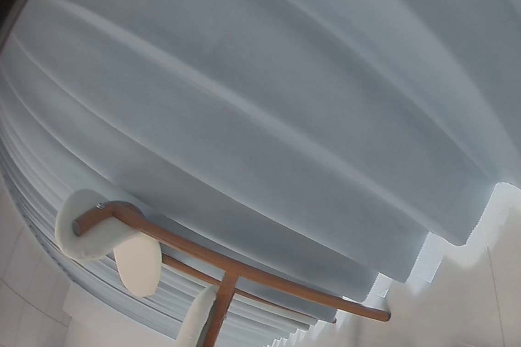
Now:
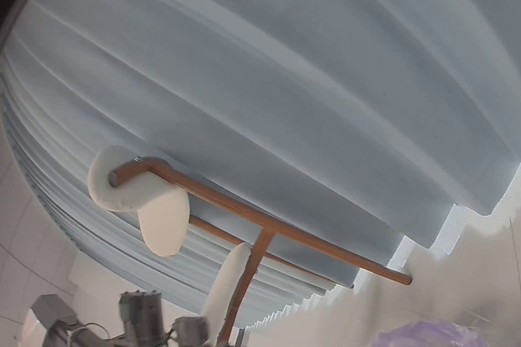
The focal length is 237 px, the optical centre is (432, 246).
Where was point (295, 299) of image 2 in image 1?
[282, 334]
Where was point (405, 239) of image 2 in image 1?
[379, 275]
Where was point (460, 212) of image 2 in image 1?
[436, 242]
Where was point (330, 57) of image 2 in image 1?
[267, 90]
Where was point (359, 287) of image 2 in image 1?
[341, 322]
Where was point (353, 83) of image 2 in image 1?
[294, 116]
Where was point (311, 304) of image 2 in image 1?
[298, 338]
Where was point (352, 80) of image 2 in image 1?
[293, 112]
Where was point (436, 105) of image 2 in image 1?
[390, 130]
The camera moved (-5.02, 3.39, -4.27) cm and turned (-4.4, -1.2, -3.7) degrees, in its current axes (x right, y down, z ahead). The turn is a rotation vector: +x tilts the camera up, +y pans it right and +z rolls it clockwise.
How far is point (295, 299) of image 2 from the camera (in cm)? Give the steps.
Same point in image 1: (282, 334)
Lens distortion: too large to triangulate
Depth by eye ≈ 114.0 cm
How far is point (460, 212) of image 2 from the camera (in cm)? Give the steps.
Same point in image 1: (436, 242)
Lens distortion: small
Corrected for the turn = (436, 242) rotated by (4.4, 1.2, 3.7) degrees = (442, 224)
Parallax in x = 442 - 460 = -18 px
Pixels from centre = 442 - 432 = 10 px
Depth = (focal length * move right - pixels from centre * move ahead) / parallax = (237 * (-5.02) - 10 * (-4.27)) / (-18) = (-1189.74 - (-42.7)) / (-18) = -1147.04 / (-18) = 63.7 cm
